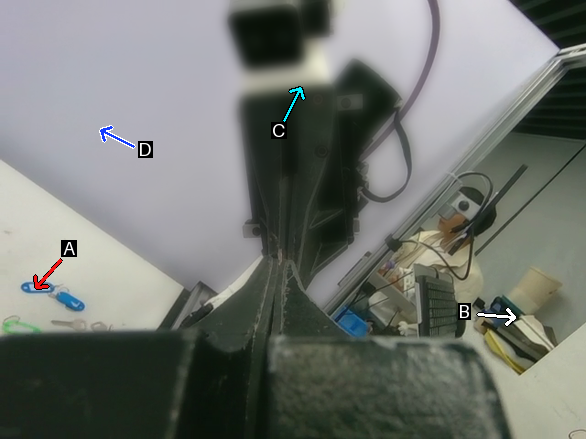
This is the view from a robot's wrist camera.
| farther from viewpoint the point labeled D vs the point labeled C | point labeled D |
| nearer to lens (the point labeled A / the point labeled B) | point labeled A |
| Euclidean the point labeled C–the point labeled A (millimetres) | 593 |
